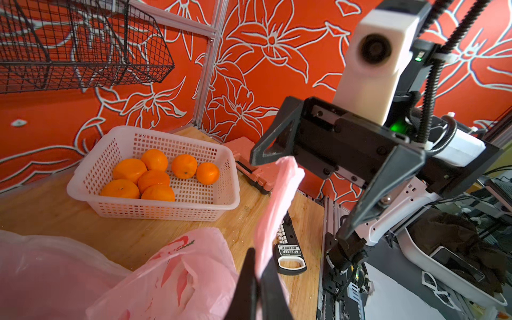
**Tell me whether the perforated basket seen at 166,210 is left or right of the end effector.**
left

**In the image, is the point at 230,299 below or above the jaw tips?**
below

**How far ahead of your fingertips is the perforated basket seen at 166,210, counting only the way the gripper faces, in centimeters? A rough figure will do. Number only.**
26

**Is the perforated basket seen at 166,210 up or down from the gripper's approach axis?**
down

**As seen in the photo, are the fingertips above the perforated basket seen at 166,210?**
no

